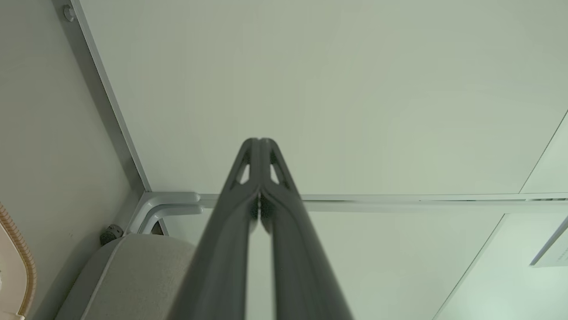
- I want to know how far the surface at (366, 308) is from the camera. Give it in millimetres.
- 1425 millimetres
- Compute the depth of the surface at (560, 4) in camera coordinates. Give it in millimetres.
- 563 millimetres
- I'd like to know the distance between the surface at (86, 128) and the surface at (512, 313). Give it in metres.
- 1.913 metres
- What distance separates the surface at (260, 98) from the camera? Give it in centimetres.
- 70.4 centimetres
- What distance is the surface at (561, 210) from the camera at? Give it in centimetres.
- 97.4 centimetres
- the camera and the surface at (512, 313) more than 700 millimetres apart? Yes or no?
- yes
